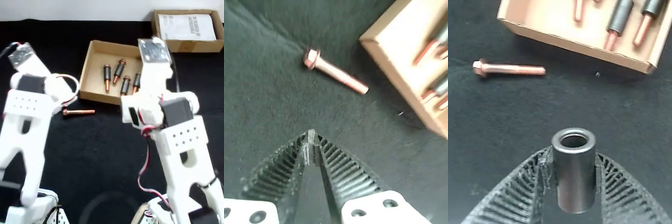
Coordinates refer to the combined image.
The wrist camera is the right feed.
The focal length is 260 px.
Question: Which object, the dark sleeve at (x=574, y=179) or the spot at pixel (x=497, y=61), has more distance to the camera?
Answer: The spot at pixel (x=497, y=61).

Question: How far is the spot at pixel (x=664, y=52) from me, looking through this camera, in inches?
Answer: 10.5 inches.

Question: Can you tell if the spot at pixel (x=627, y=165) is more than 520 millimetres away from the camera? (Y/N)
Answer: N.

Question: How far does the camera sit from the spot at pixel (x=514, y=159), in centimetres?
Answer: 30.1 centimetres.

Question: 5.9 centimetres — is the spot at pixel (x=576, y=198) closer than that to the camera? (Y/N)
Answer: N.

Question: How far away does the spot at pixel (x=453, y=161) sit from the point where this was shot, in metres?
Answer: 0.319 metres.

